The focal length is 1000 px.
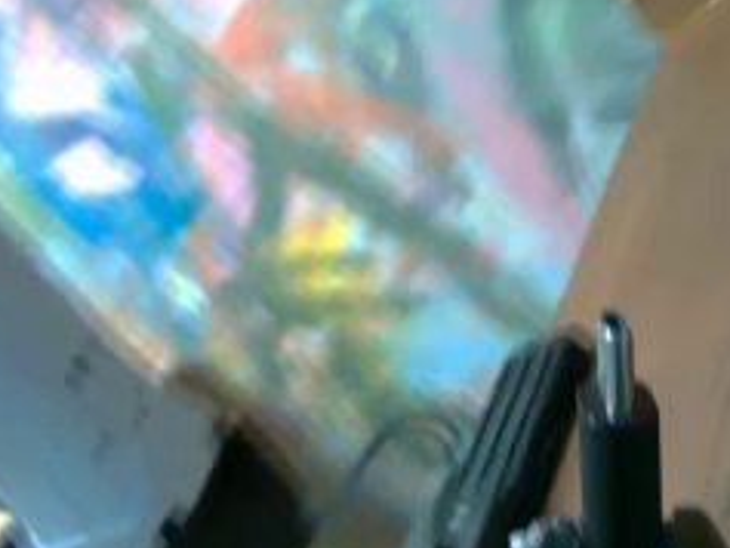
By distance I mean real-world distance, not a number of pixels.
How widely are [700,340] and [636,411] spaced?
40.5 cm

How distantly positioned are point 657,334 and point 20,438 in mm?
297

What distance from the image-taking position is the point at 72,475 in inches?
14.84

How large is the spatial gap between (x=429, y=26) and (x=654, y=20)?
0.740 ft

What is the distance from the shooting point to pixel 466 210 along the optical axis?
1115 mm

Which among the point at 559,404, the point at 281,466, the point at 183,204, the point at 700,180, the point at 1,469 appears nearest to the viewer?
the point at 1,469

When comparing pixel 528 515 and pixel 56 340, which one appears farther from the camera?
pixel 528 515

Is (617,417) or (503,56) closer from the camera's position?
(617,417)

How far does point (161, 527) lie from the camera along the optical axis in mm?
393

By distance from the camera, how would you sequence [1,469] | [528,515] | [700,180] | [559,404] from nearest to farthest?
[1,469]
[528,515]
[559,404]
[700,180]

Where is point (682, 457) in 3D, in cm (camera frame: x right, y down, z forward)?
(13.9, 8.1, 42.5)

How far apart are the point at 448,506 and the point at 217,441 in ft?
0.487

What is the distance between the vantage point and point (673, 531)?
8.4 cm

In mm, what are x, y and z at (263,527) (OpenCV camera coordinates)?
(-37, 101, 421)

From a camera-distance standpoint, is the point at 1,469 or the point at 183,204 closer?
the point at 1,469

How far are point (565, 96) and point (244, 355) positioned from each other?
0.824 m

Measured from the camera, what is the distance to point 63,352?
14.79 inches

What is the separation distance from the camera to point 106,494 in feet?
1.253

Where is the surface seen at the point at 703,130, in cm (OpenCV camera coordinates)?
(21.6, -9.2, 61.2)

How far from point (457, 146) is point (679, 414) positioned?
63.0 centimetres

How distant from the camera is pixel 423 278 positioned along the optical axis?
1251 millimetres

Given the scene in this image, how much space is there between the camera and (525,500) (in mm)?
493

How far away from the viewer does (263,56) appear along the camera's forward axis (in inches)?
42.16
